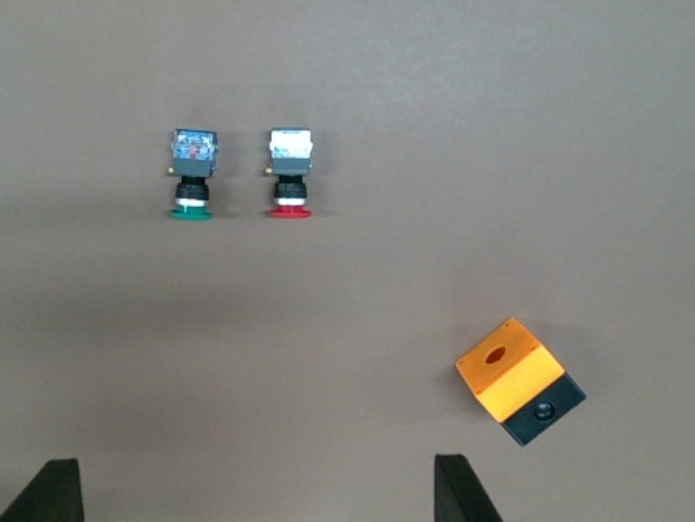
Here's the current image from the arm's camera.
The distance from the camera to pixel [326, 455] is 60.9cm.
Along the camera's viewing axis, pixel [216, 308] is 56.5cm out.
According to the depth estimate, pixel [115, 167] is 52.7cm from the camera.
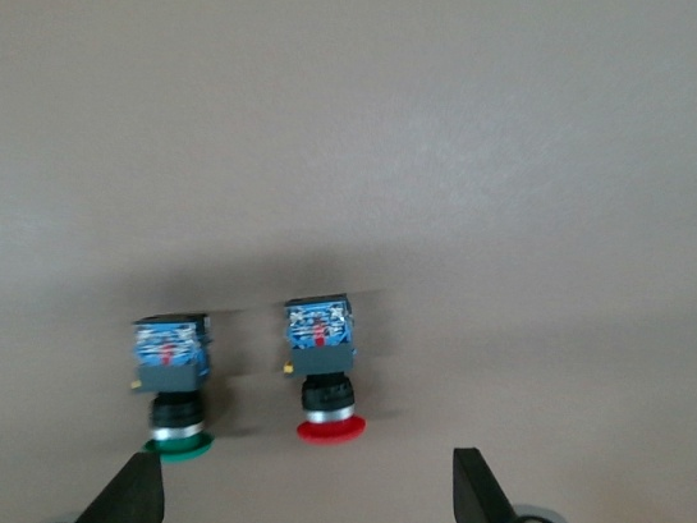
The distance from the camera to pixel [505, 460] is 29.3cm.
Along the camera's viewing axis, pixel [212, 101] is 27.9cm out.
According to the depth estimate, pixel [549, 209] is 28.0cm from the camera.
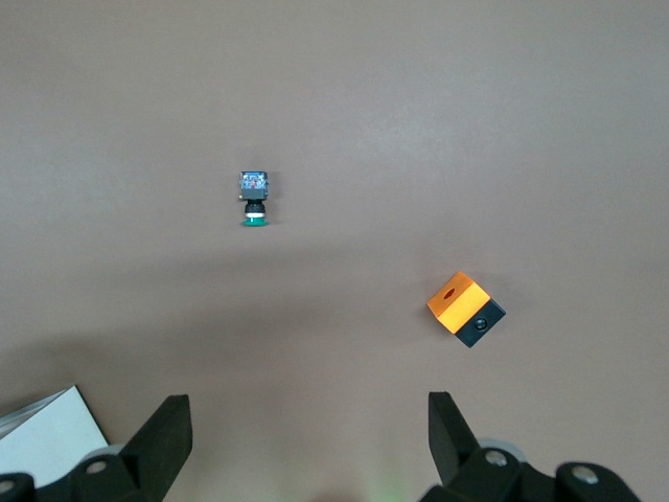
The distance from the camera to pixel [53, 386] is 66.6cm.
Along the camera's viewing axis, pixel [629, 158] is 58.3cm out.
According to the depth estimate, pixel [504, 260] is 61.4cm from the camera.
